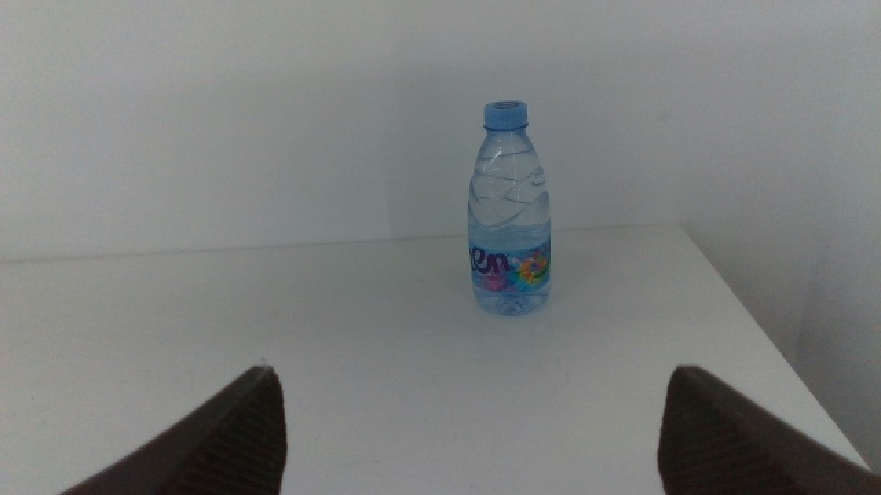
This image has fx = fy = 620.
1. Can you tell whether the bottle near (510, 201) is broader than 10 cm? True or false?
false
